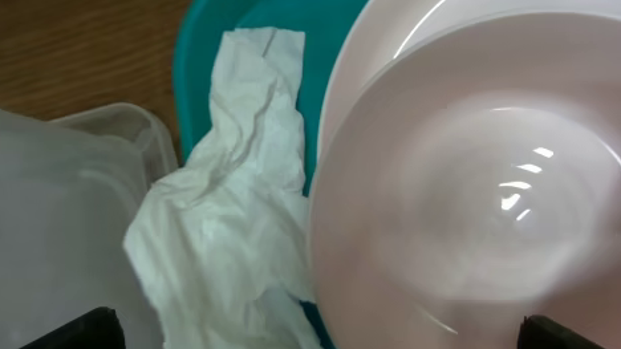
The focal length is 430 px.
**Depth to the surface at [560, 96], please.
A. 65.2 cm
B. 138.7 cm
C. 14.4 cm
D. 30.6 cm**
C

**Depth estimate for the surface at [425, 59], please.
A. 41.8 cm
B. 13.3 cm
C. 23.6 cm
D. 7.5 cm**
B

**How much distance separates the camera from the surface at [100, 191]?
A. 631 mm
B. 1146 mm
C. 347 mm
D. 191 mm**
D

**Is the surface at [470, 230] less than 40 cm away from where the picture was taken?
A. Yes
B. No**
A

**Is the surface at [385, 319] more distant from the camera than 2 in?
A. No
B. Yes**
B

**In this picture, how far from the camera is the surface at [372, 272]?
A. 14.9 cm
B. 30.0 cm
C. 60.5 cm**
A

